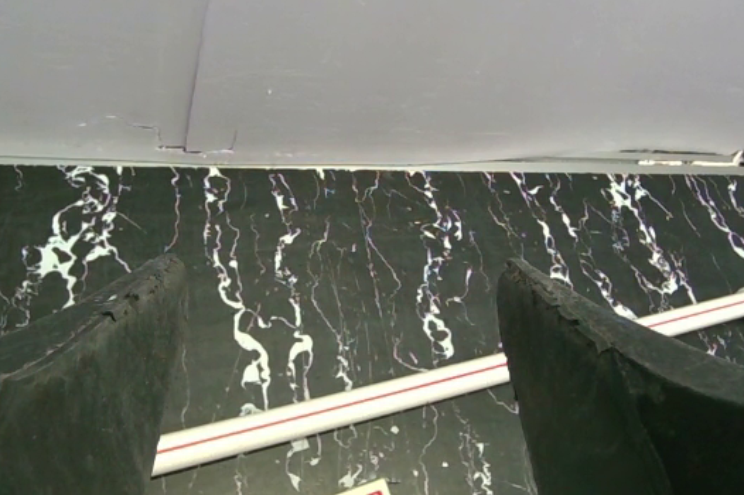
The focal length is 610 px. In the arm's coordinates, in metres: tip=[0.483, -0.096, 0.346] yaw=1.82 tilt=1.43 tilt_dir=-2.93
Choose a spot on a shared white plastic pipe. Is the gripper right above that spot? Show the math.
Shared white plastic pipe: at (217, 440)
Going straight down, the gripper lands at: (198, 464)
Error right in the image ≈ 0.010 m
Error up in the image ≈ 0.015 m
Image right, in the arm's axes = (cos(yaw), sin(yaw)) = (cos(1.82), sin(1.82)) = (-0.247, 0.969)
Image up, in the arm's axes = (-sin(yaw), cos(yaw)) = (-0.969, -0.247)
Move = error right · image right + error up · image up = 0.010 · (-0.247, 0.969) + 0.015 · (-0.969, -0.247) = (-0.017, 0.006) m
New position = tip + move = (0.483, -0.096) + (-0.017, 0.006) = (0.466, -0.090) m
Distance to move = √((-0.017)² + 0.006²) = 0.018 m
Lined up (within 0.02 m)? 0.018 < 0.02, so yes
